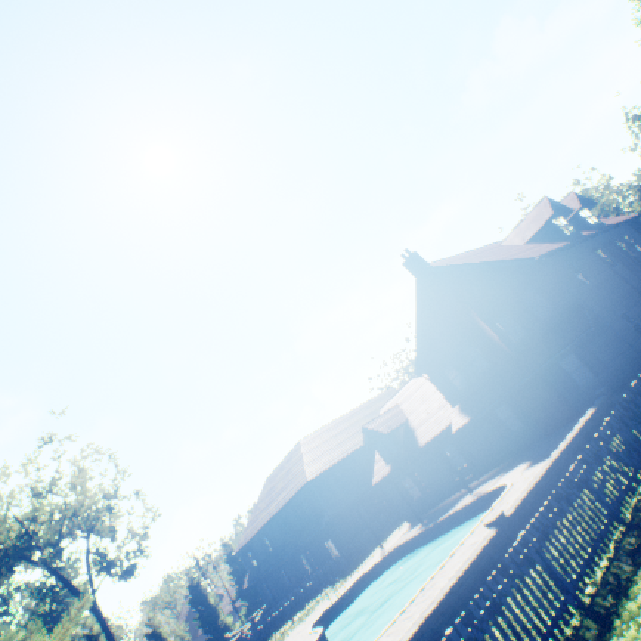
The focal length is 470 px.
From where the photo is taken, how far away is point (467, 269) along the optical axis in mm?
26438

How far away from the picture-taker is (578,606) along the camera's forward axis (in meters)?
8.10

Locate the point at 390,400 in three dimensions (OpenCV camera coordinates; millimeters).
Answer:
(5803, 6496, 39896)

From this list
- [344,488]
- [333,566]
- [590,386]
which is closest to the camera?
[590,386]

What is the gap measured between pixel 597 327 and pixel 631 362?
6.72 feet

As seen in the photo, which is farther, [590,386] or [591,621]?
[590,386]

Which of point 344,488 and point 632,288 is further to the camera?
point 344,488

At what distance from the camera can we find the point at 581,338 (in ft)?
71.9

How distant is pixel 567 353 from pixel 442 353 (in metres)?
7.19

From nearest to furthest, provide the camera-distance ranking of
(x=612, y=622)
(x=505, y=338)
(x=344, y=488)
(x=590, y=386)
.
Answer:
(x=612, y=622)
(x=590, y=386)
(x=505, y=338)
(x=344, y=488)

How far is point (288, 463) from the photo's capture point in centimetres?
5096

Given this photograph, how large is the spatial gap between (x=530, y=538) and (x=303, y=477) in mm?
37098

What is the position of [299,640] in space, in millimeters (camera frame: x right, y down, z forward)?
(-1039, 15213, 23998)

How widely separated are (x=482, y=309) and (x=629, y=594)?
2030 cm

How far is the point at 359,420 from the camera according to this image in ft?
174

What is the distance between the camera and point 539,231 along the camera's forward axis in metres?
28.8

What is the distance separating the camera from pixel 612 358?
73.9 ft

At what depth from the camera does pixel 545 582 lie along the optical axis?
8.03 m

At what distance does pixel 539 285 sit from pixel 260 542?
4114 cm

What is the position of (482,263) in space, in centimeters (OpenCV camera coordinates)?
(864, -313, 2519)

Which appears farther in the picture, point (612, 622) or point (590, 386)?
point (590, 386)

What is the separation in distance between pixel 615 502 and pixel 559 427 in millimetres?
16055

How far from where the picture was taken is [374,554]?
109 feet
